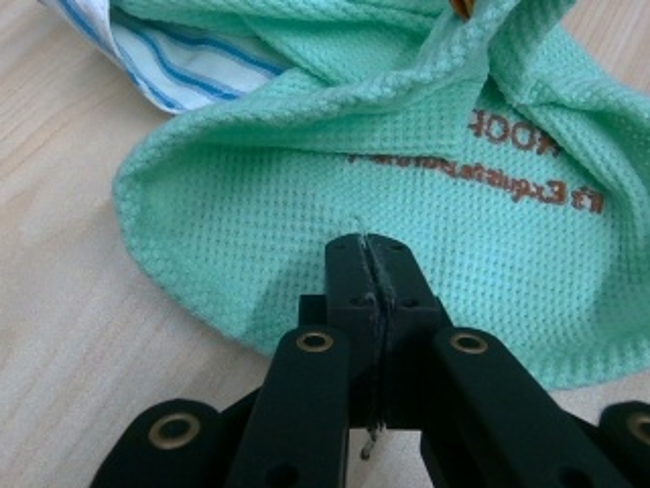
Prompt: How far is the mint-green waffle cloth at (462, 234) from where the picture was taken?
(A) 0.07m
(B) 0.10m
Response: B

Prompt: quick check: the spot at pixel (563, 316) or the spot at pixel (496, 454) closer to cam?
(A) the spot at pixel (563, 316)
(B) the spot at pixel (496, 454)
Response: B

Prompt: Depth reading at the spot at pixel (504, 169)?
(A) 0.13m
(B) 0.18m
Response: A

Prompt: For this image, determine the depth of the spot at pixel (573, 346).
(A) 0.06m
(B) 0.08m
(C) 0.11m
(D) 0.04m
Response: C

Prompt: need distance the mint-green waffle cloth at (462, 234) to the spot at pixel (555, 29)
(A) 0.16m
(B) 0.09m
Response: B

